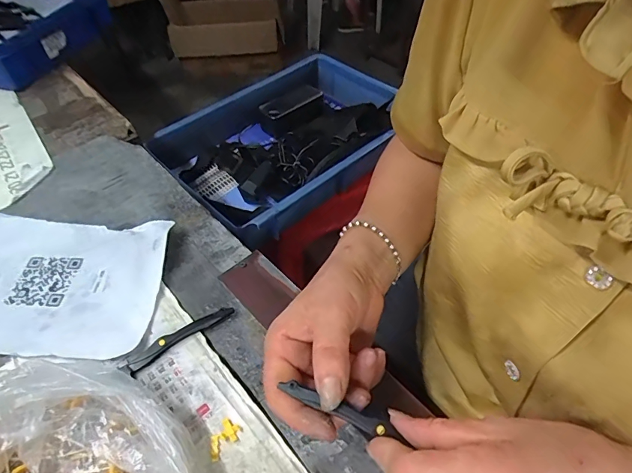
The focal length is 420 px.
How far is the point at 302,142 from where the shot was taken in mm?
763

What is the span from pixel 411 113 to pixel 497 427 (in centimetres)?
25.0

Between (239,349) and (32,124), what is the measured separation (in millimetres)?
468

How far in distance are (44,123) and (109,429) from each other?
483 mm

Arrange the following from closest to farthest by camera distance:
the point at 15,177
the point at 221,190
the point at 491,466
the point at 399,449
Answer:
the point at 491,466 → the point at 399,449 → the point at 15,177 → the point at 221,190

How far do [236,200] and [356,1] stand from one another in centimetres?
180.1

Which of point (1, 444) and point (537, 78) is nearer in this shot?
point (537, 78)

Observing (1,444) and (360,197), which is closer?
(1,444)

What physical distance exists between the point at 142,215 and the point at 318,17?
5.883ft

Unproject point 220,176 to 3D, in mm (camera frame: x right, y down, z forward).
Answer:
(-170, -107, 744)

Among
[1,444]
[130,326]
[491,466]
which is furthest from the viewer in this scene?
[130,326]

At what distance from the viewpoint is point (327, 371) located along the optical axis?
0.810 feet

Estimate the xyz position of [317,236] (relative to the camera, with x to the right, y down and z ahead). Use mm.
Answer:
(2, -1, 729)

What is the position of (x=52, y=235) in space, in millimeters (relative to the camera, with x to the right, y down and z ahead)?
(-272, -1, 435)

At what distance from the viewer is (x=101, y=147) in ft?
1.802

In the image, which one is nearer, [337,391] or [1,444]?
[337,391]

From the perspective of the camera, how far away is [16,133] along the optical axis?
55.4 cm

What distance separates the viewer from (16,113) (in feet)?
1.961

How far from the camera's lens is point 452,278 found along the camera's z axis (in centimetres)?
28.5

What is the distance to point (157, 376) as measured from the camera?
0.345 m

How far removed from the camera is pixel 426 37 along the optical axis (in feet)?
0.997

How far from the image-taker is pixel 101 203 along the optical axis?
0.477m
